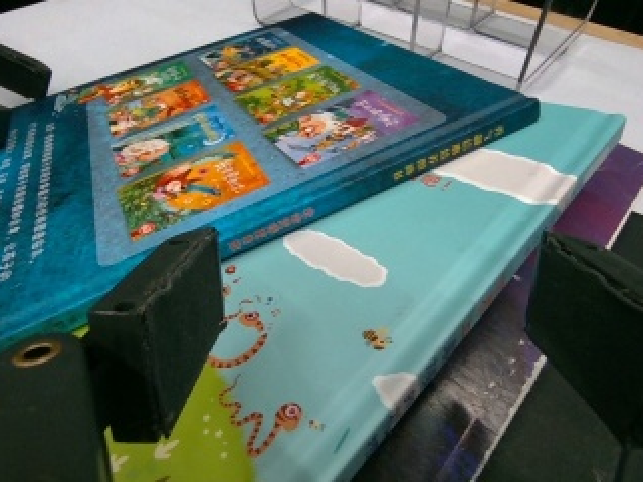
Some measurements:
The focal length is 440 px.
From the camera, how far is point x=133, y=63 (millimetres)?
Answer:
Approximately 338 millimetres.
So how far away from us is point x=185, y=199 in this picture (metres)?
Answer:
Approximately 0.158 metres.
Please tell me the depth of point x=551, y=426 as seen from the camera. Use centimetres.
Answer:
Approximately 12.2 centimetres.
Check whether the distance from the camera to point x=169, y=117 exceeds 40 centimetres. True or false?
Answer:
False.
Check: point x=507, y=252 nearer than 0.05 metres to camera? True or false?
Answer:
False.
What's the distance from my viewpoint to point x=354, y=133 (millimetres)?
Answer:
Approximately 169 millimetres.
